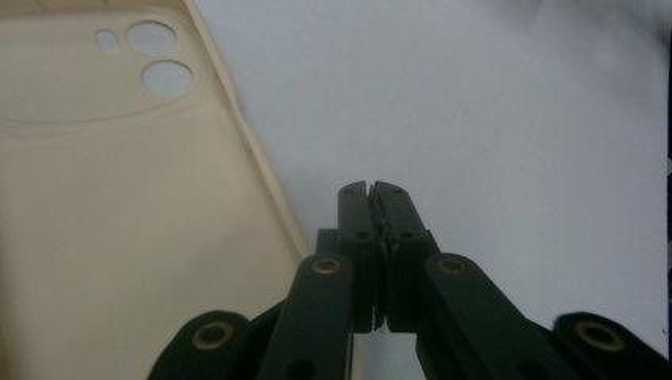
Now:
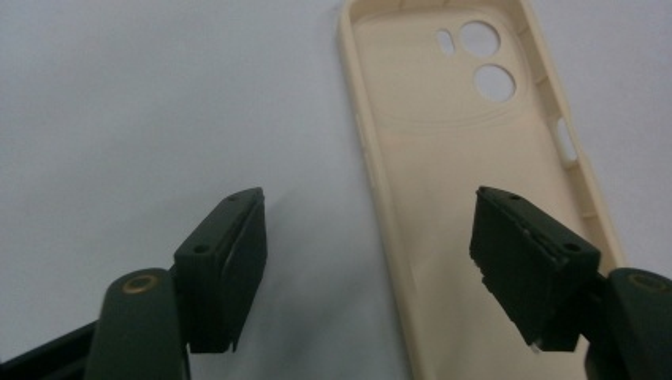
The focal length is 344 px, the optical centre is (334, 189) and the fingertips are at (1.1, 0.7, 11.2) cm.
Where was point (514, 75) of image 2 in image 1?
[192, 68]
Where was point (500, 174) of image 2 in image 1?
[170, 167]
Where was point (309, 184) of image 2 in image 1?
out of view
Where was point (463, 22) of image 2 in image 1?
[132, 23]
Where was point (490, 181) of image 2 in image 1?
[157, 175]
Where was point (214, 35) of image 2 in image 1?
out of view
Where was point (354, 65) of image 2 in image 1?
out of view
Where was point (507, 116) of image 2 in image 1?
[182, 107]
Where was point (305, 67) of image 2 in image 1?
out of view
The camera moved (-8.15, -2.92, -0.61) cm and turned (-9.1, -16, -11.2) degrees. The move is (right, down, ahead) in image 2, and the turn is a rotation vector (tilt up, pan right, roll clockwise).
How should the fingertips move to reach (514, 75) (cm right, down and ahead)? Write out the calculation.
Same point in image 1: (192, 68)
Lens distortion: small
With the camera's turn undone = (192, 68) rotated by (9.1, 16, 11.2) degrees = (320, -4)
Disparity in x = 320 − 514 = -194 px
Pixels from centre = 320 − 334 = -14 px
Depth = (focal length × move right − pixels from centre × move ahead) / disparity = (344 × (-8.15) − (-14) × (-0.61)) / (-194) = (-2803.6 − 8.54) / (-194) = -2812.14 / (-194) = 14.5 cm
Right of the camera = (x − centre x) × depth / focal length = (514 − 334) × 14.5 / 344 = 7.6 cm
Down from the camera = (y − centre y) × depth / focal length = (75 − 189) × 14.5 / 344 = -4.8 cm
From the fingertips = (right, down, depth) − fingertips = (7.6, -4.8, 14.5) − (1.1, 0.7, 11.2) = (6.5, -5.5, 3.3) cm
Between the fingers? no
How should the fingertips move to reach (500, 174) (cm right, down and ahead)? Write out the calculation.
Same point in image 1: (170, 167)
Lens distortion: small
With the camera's turn undone = (170, 167) rotated by (9.1, 16, 11.2) degrees = (285, 94)
Disparity in x = 285 − 500 = -215 px
Pixels from centre = 285 − 334 = -49 px
Depth = (focal length × move right − pixels from centre × move ahead) / disparity = (344 × (-8.15) − (-49) × (-0.61)) / (-215) = (-2803.6 − 29.89) / (-215) = -2833.49 / (-215) = 13.2 cm
Right of the camera = (x − centre x) × depth / focal length = (500 − 334) × 13.2 / 344 = 6.4 cm
Down from the camera = (y − centre y) × depth / focal length = (174 − 189) × 13.2 / 344 = -0.6 cm
From the fingertips = (right, down, depth) − fingertips = (6.4, -0.6, 13.2) − (1.1, 0.7, 11.2) = (5.3, -1.3, 2.0) cm
Between the fingers? no
